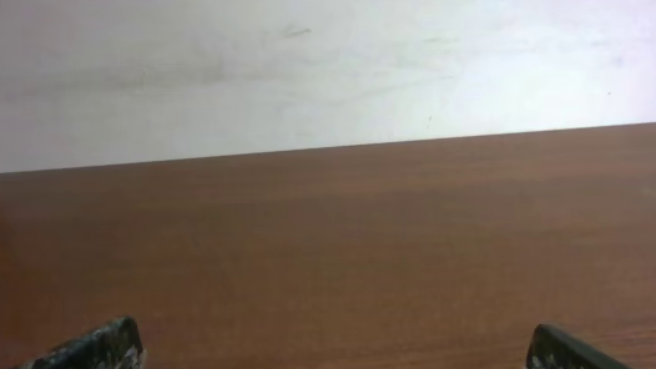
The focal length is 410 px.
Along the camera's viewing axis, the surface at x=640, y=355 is 26.6 cm out.
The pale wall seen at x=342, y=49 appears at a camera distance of 56.8 cm.
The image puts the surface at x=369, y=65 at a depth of 57.7 cm.
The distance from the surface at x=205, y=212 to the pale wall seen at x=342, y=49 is 28.8 cm.
